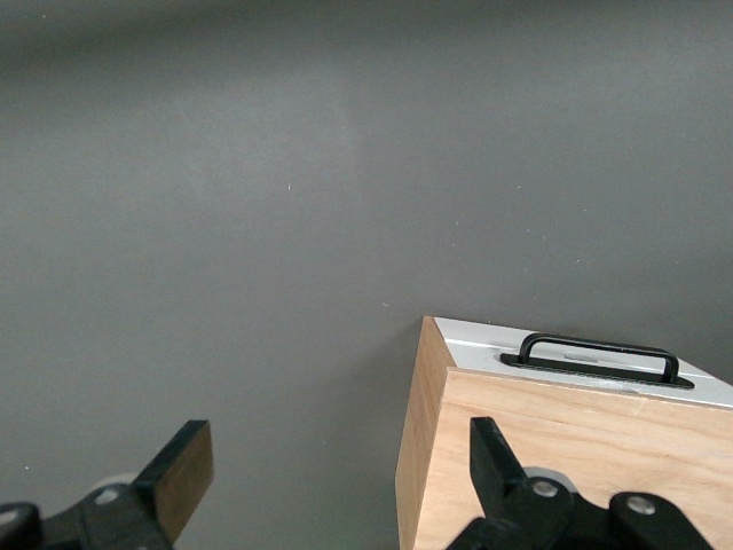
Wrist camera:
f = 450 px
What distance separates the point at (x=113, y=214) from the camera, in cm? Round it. 59 centimetres
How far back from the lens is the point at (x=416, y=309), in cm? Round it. 61 centimetres
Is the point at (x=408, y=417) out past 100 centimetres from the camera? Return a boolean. False
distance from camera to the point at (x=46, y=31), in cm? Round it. 56 centimetres
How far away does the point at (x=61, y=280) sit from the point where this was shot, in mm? 608 millimetres
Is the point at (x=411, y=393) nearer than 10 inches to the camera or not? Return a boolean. False
